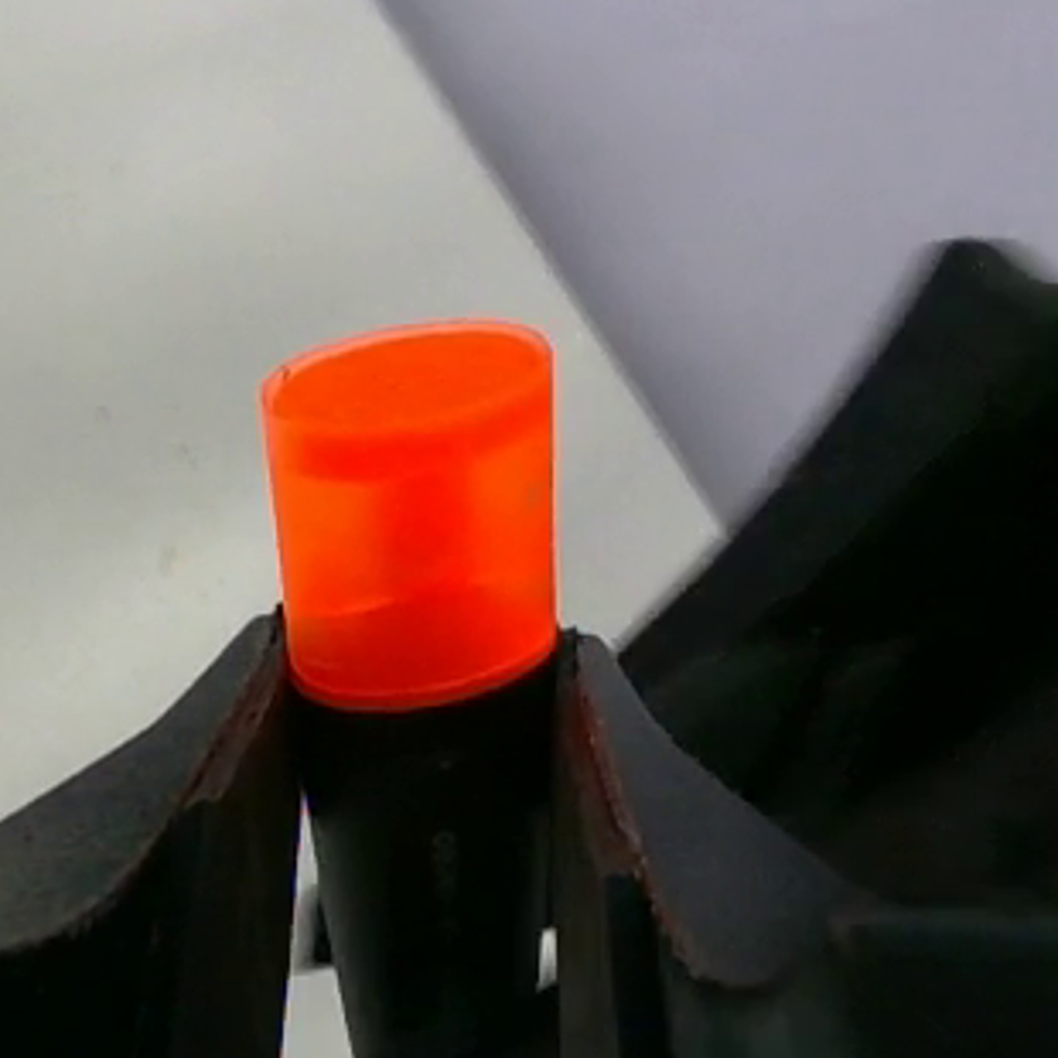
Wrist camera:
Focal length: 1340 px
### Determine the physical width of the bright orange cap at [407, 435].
approx. 2.5 centimeters

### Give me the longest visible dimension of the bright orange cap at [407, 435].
approx. 3.6 centimeters

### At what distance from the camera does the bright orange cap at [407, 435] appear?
approx. 11.4 centimeters

